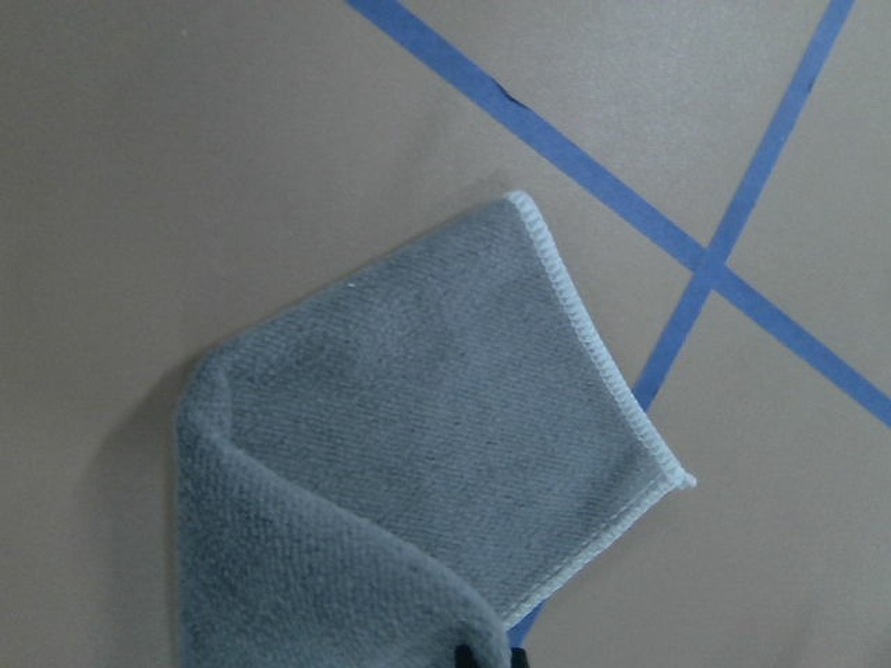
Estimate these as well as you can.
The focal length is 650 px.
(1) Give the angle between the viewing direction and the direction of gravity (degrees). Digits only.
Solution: 19
